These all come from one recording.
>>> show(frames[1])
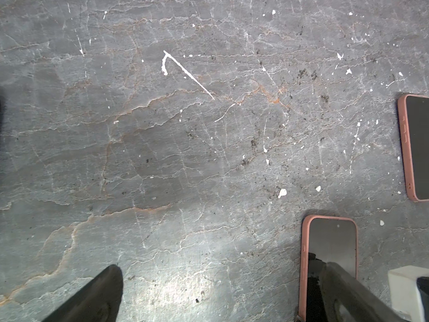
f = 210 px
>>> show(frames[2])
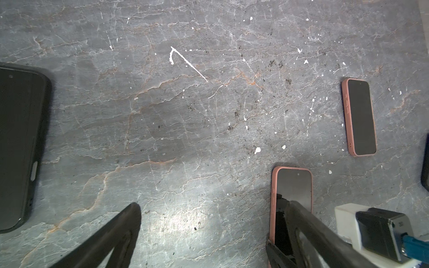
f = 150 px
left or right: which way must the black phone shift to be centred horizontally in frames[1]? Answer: left
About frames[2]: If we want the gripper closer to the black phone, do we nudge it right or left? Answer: right
